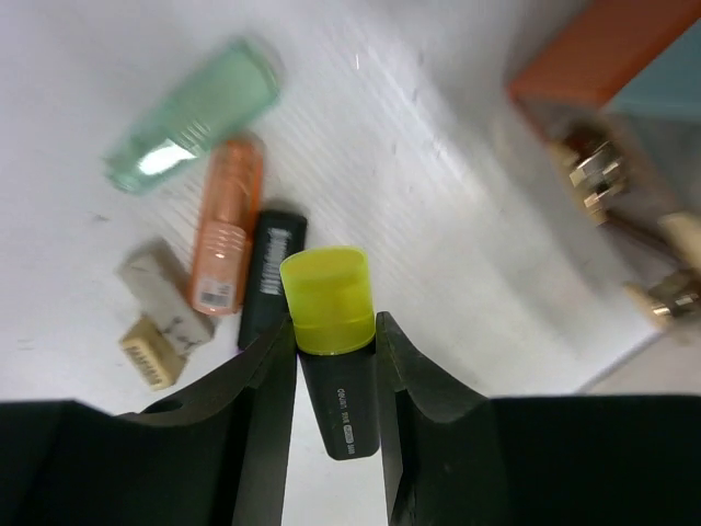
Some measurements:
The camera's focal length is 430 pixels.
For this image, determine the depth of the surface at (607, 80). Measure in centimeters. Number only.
13.1
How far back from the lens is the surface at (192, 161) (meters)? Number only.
0.188
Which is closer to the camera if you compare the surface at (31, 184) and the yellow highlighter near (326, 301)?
yellow highlighter near (326, 301)
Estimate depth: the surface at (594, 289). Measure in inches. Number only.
9.6
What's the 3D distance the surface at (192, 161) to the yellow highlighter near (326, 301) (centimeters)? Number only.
10.9
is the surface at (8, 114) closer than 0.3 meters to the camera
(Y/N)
Y
